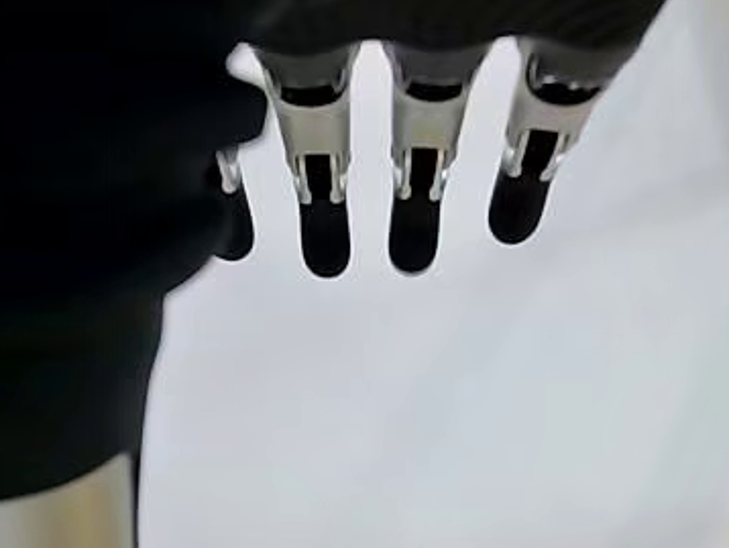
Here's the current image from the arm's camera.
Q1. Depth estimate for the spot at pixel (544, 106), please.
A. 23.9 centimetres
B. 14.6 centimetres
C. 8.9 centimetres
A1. B

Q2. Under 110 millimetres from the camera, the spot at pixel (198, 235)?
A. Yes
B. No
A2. A

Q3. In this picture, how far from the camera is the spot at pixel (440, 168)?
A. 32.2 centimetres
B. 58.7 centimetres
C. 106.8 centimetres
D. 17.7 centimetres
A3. D

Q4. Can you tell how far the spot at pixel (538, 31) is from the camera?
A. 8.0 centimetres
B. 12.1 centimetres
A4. A

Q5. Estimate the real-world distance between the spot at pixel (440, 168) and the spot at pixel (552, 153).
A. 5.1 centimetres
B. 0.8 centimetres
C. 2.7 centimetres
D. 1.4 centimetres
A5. C

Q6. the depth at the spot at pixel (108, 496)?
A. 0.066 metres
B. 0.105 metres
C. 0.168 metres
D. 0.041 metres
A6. A

